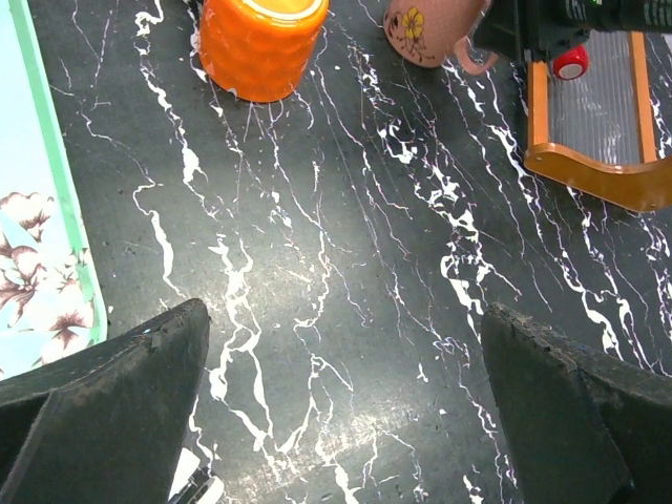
What distance is the spot at <123, 137> from the camera at? Reply in plain English.
Measured from the camera, the spot at <123, 137> is 33.3 cm away.
Between the spot at <416, 33> and the spot at <580, 429>, which is nearer the lens? Reply in plain English.
The spot at <580, 429> and the spot at <416, 33> differ in depth, and the closer of them is the spot at <580, 429>.
Verify: the spot at <236, 134> has smaller depth from the camera than the spot at <112, 209>. (Y/N)
N.
Please tell me the depth of the spot at <642, 120> as seen from the camera. Reply in plain English.
The depth at the spot at <642, 120> is 54.0 cm.
